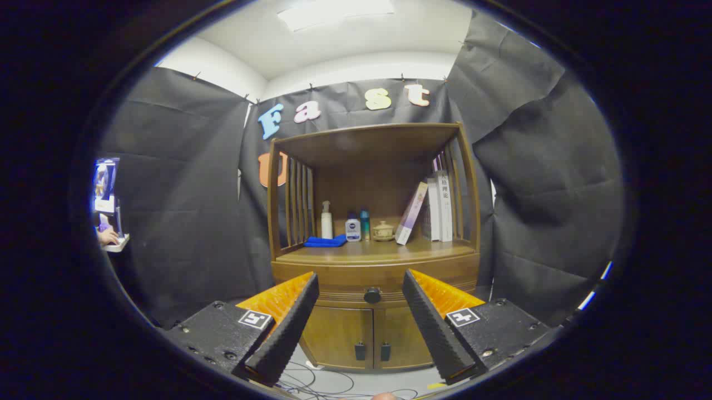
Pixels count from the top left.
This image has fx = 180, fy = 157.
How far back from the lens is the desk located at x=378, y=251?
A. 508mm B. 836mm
A
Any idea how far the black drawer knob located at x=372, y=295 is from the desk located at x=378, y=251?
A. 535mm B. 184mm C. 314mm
B
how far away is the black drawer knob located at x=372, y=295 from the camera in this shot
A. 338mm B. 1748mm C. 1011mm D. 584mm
A
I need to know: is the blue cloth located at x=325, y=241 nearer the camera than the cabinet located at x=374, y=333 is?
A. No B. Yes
A
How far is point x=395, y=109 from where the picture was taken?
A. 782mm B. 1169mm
B
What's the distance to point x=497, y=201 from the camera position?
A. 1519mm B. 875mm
B
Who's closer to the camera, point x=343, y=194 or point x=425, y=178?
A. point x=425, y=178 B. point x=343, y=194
A
